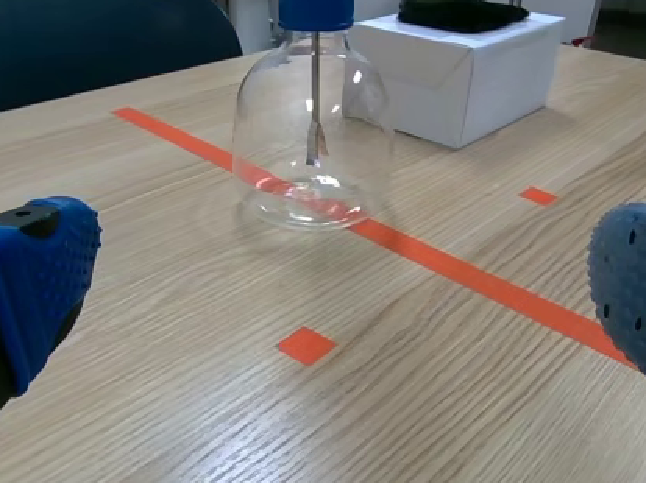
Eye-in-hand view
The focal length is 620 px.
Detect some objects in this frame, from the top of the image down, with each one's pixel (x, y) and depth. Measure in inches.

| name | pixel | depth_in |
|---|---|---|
| white box | [450, 89] | 17.6 |
| clear glass jar | [312, 145] | 12.6 |

